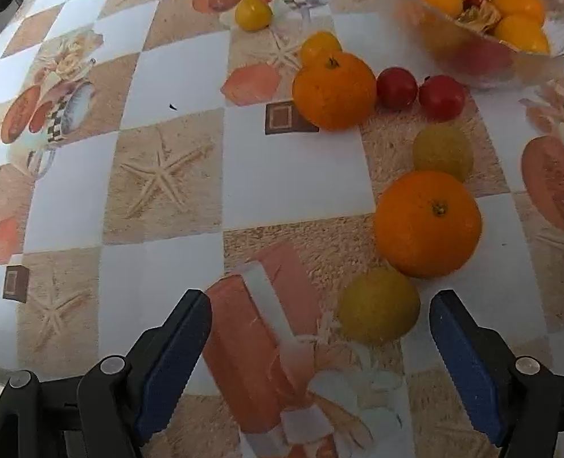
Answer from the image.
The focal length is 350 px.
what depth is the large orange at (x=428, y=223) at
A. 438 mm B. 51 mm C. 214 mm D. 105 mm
D.
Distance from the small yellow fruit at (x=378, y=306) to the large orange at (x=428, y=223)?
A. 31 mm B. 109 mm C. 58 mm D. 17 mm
A.
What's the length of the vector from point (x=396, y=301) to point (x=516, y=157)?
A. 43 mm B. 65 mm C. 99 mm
C.
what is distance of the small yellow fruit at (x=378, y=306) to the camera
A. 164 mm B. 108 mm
B.
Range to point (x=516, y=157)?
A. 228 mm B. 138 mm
B.
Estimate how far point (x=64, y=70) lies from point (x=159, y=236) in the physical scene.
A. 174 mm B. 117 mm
A.
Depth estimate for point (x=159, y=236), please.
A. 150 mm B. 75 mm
A.
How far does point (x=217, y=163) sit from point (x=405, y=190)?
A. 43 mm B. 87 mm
B.
